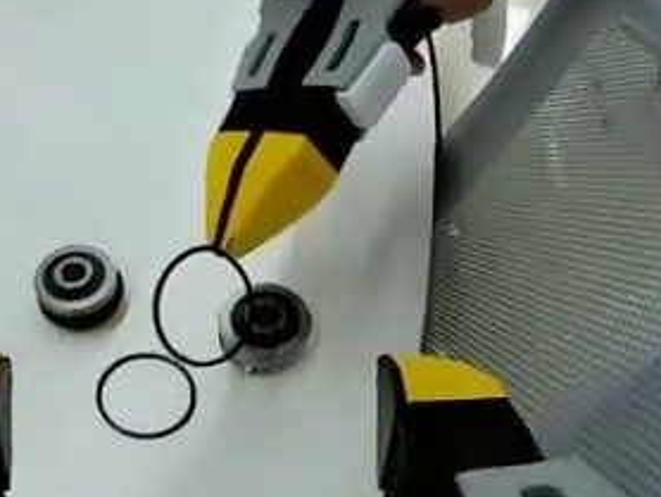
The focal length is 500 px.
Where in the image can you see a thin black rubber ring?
(162,310)

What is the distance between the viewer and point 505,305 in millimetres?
264

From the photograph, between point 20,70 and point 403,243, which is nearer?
point 403,243

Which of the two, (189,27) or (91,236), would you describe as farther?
(189,27)

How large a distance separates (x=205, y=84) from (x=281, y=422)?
0.278 meters

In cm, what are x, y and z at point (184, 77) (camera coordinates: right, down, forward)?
(-11.8, -13.9, 38.2)

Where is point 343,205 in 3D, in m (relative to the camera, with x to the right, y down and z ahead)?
(0.008, -0.026, 0.308)

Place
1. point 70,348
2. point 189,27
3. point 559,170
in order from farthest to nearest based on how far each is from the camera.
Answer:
point 189,27, point 559,170, point 70,348

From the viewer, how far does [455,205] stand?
34.6 cm

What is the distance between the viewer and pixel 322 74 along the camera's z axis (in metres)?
0.176

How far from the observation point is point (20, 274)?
0.769 feet

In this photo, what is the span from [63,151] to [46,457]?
0.700 feet

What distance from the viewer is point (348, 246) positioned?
0.943 ft

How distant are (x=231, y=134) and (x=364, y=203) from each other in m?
0.136

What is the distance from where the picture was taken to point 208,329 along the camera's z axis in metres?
0.238

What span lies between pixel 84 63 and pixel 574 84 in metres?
0.391

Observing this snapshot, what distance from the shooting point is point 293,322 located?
0.227 meters

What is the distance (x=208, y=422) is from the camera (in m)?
0.207
